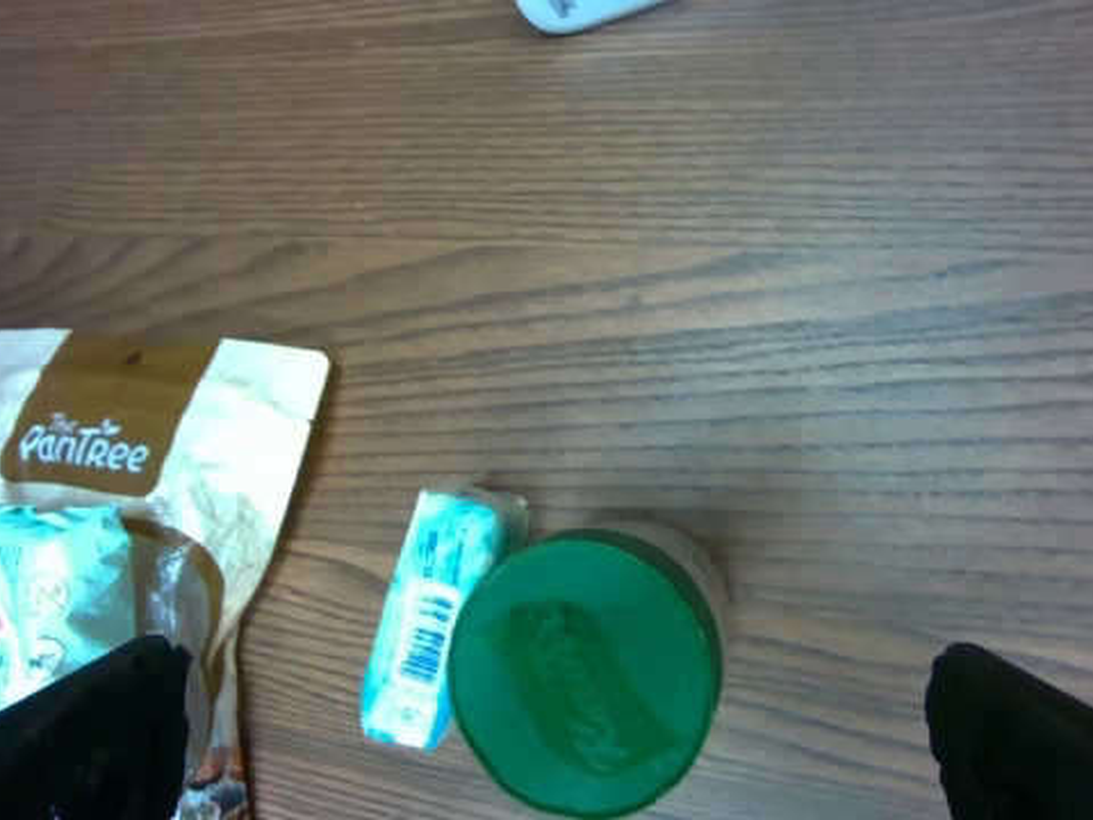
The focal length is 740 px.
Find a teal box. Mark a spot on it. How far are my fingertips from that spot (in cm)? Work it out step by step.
Where the fingertips would meet: pixel (574, 677), depth ≈ 9.5 cm
Teal box: pixel (433, 616), depth ≈ 22.0 cm
Forward = object depth − fingertip depth = 22.0 − 9.5 = 12.5 cm
Right of the fingertips ≈ -4.2 cm
Down from the fingertips ≈ 2.8 cm
Distance = √(forward² + right² + down²) = √(12.5² + (-4.2)² + 2.8²) = 13.5 cm
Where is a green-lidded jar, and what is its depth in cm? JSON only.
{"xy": [584, 670], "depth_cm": 17.3}
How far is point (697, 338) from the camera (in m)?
0.256
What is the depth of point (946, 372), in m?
0.236
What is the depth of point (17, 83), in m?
0.347
